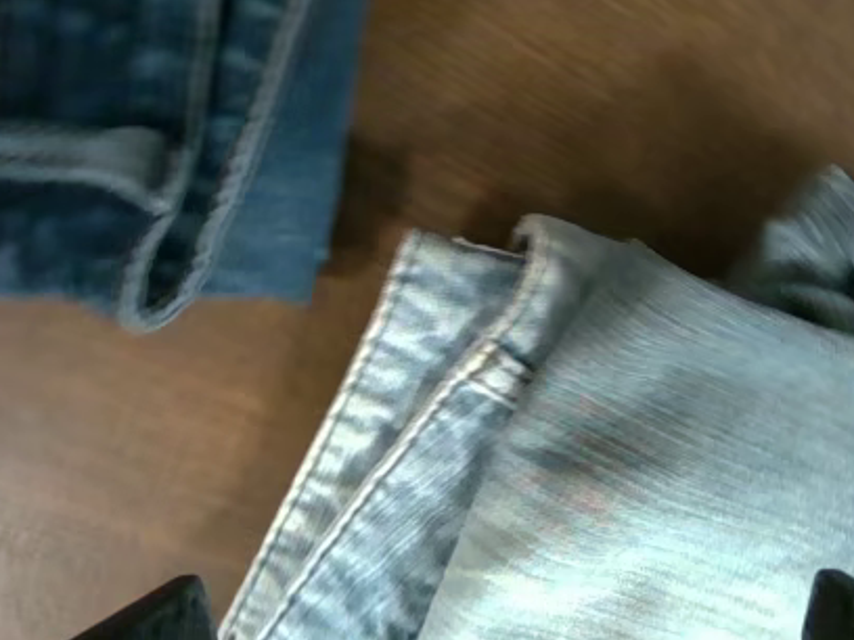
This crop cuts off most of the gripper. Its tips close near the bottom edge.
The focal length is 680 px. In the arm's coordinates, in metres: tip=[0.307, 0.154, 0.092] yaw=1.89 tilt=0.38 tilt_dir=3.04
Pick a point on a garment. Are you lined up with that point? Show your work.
Garment: at (97, 130)
Spot straight below the gripper: (461, 470)
Gap right in the image ≈ -0.068 m
Gap up in the image ≈ 0.073 m
Image right, in the arm's axes = (cos(yaw), sin(yaw)) = (cos(1.89), sin(1.89)) = (-0.314, 0.949)
Image up, in the arm's axes = (-sin(yaw), cos(yaw)) = (-0.949, -0.314)
Move = gap right × image right + gap up × image up = -0.068 × (-0.314, 0.949) + 0.073 × (-0.949, -0.314) = (-0.048, -0.087) m
New position = tip + move = (0.307, 0.154) + (-0.048, -0.087) = (0.259, 0.067) m
Distance to move = √((-0.048)² + (-0.087)²) = 0.099 m
Lined up (within 0.02 m)? 0.099 ≥ 0.02, so no
